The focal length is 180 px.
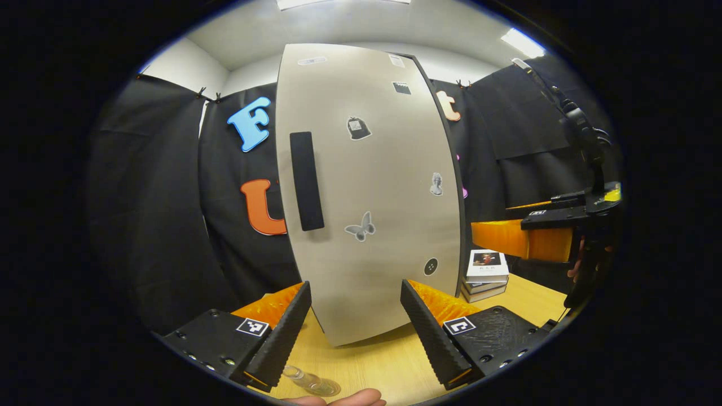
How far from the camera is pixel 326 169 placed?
251 millimetres

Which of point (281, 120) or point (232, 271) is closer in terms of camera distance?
point (281, 120)

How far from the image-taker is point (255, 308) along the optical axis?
0.281 ft

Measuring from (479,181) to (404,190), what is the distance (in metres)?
0.851

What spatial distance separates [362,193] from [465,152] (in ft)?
2.984

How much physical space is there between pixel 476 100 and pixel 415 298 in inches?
52.02

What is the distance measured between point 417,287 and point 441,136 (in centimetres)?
35.4

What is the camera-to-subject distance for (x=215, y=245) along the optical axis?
678 millimetres

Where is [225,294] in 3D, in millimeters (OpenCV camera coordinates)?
(-696, 528, 640)

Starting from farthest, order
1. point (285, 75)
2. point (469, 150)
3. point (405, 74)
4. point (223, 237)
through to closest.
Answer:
point (469, 150), point (223, 237), point (405, 74), point (285, 75)

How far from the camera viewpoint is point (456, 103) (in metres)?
0.875

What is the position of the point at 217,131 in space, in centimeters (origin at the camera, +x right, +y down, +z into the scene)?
(-78.4, -46.6, 69.4)

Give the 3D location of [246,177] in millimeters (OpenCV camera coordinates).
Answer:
(-526, -147, 726)

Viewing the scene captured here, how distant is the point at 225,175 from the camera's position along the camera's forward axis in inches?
27.70

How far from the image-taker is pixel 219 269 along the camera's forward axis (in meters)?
0.660

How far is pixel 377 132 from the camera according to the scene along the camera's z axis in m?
0.283

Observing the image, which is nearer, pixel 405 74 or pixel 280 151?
pixel 280 151

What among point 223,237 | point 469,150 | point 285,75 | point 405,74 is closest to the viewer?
point 285,75

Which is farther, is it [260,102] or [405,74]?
[260,102]

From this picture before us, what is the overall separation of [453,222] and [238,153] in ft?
3.107

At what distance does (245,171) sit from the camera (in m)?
0.726

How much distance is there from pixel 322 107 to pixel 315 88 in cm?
4.8

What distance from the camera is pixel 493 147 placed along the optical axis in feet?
2.726
